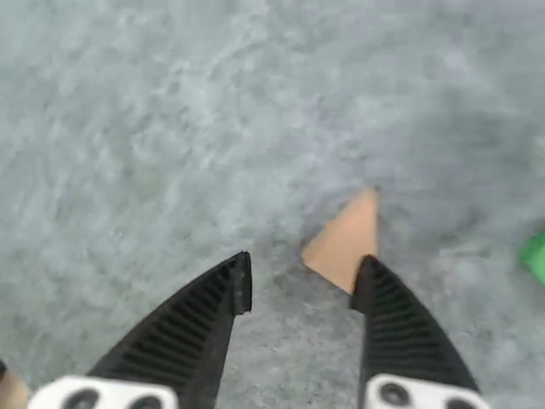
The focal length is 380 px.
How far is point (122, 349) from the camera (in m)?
0.084
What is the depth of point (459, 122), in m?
0.131
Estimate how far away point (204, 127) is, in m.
0.123
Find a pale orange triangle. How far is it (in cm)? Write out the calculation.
Pixel: (345, 239)
Edge pixels: (323, 276), (378, 200)
Span in pixels = sqrt((378 - 323)^2 + (276 - 200)^2) = 94 px
Real span: about 3.5 cm
Distance = focal length * real span / span in pixels = 380 * 3.5 / 94 = 14.1 cm
